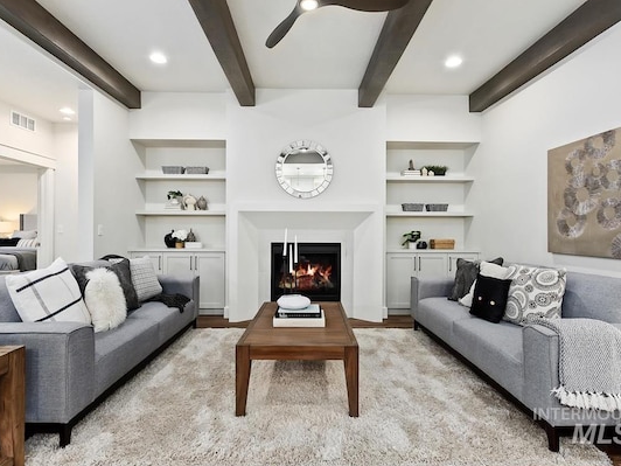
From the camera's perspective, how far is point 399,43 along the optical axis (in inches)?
111

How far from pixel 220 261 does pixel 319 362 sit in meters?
2.10

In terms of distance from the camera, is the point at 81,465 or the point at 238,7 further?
the point at 238,7

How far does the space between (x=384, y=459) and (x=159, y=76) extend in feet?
13.3

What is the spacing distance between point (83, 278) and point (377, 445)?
219 centimetres

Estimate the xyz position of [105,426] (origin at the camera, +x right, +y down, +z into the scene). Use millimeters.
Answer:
(-1130, 1067, 1952)

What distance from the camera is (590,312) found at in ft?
7.76

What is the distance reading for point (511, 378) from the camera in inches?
81.9

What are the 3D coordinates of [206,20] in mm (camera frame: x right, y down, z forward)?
(-740, -1502, 2490)

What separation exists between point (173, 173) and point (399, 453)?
4082mm

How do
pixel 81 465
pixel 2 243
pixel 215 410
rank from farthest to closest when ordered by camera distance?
pixel 2 243 > pixel 215 410 > pixel 81 465

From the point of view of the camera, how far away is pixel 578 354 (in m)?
1.75

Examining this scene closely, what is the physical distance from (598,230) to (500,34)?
1768 millimetres

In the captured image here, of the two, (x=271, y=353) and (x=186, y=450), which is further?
(x=271, y=353)

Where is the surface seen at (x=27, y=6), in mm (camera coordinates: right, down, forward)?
(-2012, -1610, 2476)

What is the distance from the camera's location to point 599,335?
1758 mm

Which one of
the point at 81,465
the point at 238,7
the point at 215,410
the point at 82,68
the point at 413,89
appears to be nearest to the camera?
the point at 81,465

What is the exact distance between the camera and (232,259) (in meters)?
4.24

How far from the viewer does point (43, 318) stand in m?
2.00

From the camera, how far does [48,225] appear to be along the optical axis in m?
4.93

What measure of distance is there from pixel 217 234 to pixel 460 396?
3.50m

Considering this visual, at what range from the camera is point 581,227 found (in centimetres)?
284

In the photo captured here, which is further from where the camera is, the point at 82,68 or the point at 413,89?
the point at 413,89
